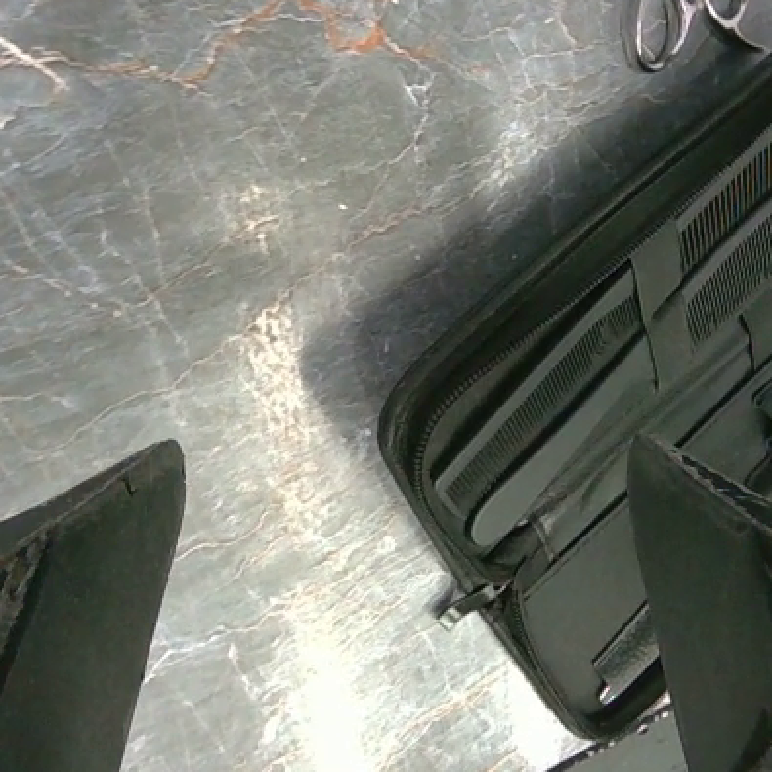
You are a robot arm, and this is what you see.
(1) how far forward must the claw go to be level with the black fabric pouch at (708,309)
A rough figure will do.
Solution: about 4 in
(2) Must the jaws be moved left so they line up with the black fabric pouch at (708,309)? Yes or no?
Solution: no
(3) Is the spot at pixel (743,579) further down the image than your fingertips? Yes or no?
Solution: yes
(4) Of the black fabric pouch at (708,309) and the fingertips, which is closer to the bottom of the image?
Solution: the fingertips
